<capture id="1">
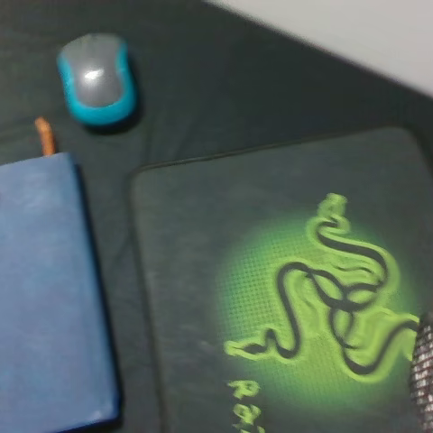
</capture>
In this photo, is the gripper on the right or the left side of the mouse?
right
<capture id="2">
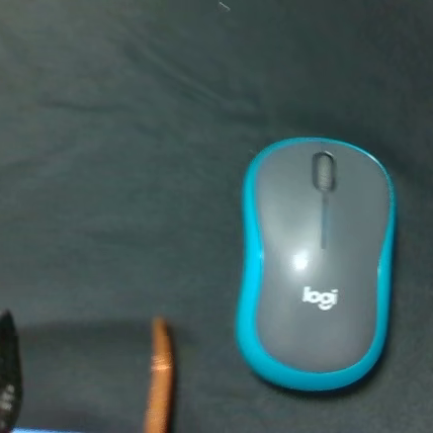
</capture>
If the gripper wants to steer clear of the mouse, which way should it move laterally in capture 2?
left
